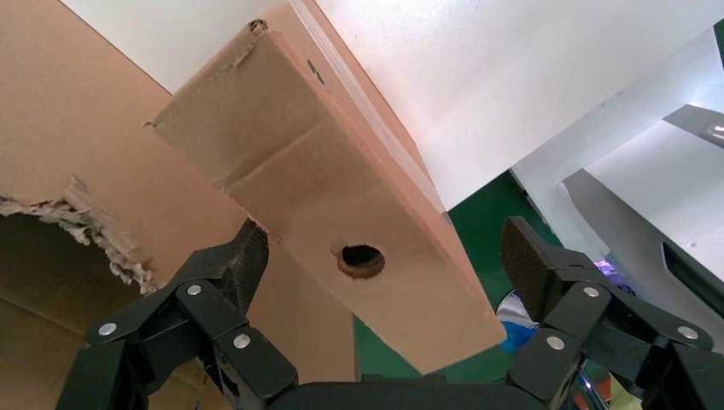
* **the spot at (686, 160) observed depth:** 60.6 cm.
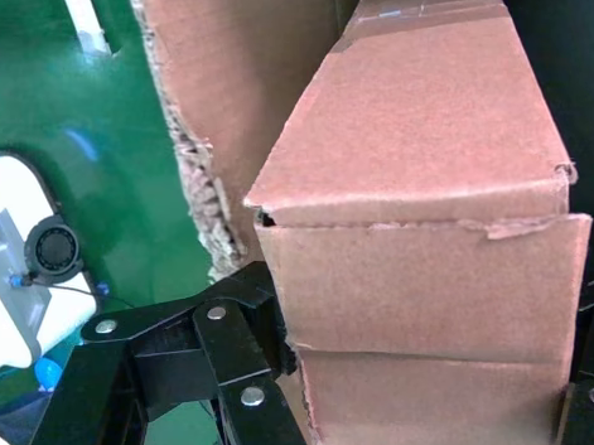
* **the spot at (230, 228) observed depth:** 26.7 cm.
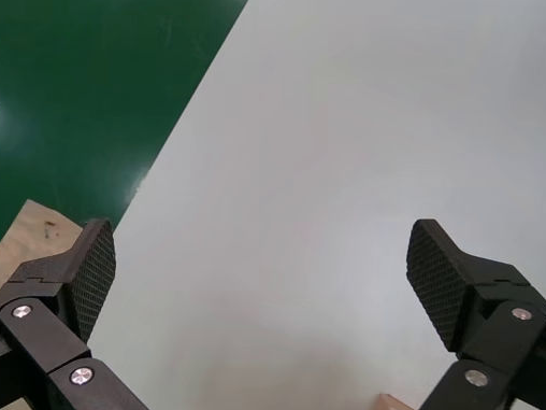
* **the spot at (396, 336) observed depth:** 39.9 cm.
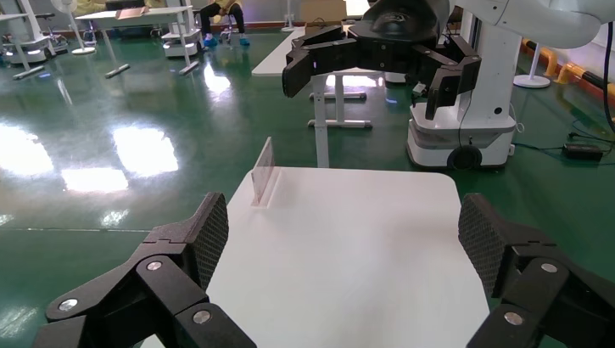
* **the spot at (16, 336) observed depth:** 134.4 cm.
